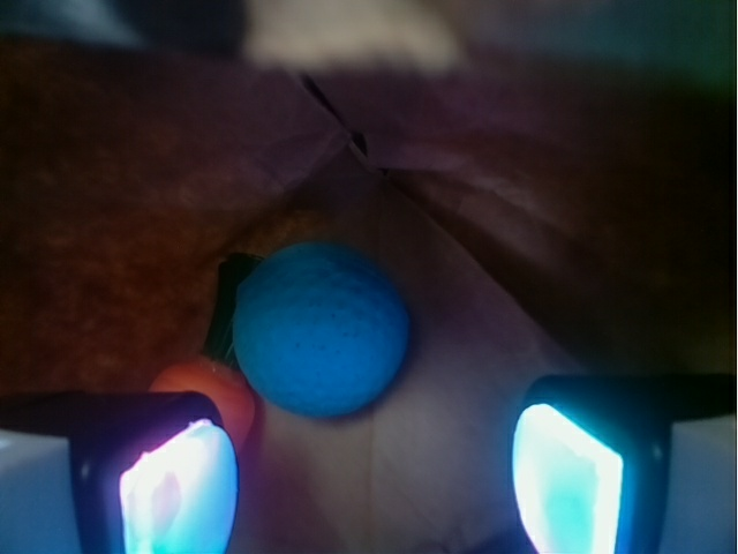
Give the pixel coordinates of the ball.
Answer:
[321,327]

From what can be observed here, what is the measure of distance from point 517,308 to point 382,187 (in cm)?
4.8

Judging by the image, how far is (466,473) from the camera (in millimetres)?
84

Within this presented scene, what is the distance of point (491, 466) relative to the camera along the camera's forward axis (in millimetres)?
83

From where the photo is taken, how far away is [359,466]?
9.2 cm

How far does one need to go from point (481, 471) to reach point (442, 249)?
5.4cm

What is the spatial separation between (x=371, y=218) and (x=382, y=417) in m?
0.053

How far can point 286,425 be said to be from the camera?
0.329 feet

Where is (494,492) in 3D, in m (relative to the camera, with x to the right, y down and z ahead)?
(0.032, 0.046, 0.081)

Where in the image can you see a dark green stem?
(228, 302)

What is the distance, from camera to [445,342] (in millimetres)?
93

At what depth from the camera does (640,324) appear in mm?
80

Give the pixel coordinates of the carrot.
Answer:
(212, 387)

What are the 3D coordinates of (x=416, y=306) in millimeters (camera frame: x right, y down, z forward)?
(17, 6, 98)

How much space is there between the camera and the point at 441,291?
97mm

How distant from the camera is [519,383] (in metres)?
0.086

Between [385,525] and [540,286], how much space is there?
6.7 cm
